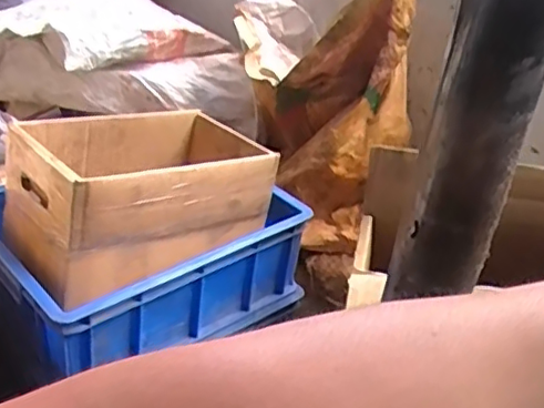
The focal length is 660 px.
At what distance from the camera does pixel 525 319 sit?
0.286m

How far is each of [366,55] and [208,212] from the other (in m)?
0.418

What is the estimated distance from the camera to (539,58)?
15.75 inches

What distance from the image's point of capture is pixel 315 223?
3.910 feet

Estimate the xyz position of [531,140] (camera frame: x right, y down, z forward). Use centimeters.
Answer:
(40.0, -9.8, 103.2)

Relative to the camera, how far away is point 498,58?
410 mm

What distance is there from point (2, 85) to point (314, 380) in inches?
47.04

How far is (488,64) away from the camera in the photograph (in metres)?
0.412

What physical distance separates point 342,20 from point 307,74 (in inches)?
4.21

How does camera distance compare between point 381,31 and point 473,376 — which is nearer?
point 473,376

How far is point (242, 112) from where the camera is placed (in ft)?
4.232

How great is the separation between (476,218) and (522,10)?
0.453 feet

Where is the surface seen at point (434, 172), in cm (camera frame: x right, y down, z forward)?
(11.0, -2.1, 45.2)

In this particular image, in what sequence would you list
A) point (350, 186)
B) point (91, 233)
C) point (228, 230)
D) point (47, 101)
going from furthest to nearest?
point (47, 101) > point (350, 186) > point (228, 230) > point (91, 233)

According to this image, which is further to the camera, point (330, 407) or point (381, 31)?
point (381, 31)

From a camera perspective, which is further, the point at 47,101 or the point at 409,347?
the point at 47,101

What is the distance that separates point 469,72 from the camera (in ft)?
1.366

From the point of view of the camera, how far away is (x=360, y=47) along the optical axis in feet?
3.562

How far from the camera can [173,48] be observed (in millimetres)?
1305

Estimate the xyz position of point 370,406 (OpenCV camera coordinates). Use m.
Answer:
(0.036, 0.074, 0.242)

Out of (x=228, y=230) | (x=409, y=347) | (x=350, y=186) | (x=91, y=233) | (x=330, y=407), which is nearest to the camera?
(x=330, y=407)

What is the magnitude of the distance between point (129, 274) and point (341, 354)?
2.043 feet

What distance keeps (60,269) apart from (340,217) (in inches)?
21.97
